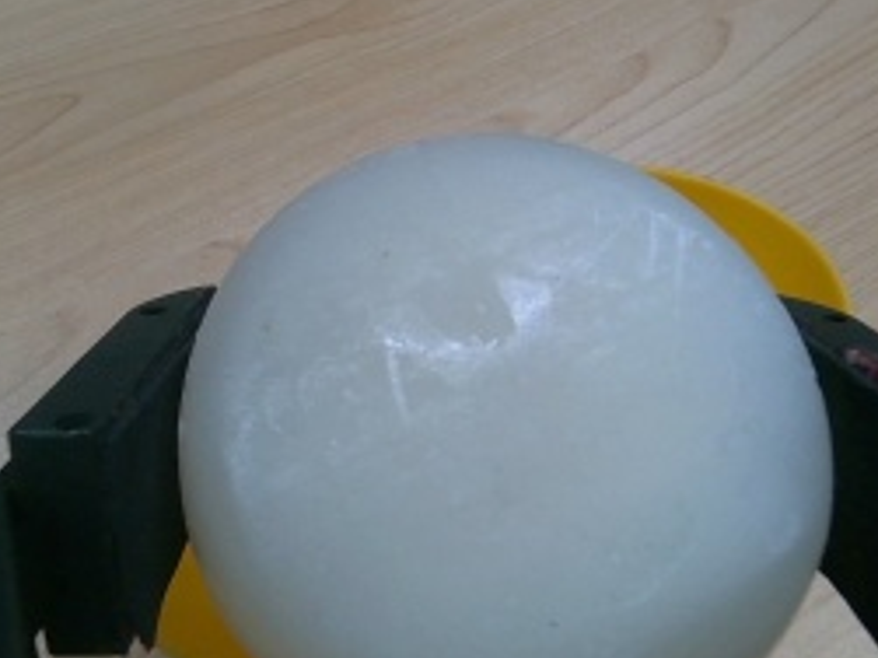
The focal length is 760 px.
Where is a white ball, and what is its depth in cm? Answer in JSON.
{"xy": [505, 425], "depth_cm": 6.8}
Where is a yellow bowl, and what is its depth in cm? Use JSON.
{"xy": [197, 638], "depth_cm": 9.1}
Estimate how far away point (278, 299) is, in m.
0.075
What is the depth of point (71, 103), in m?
0.203
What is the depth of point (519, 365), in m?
0.069
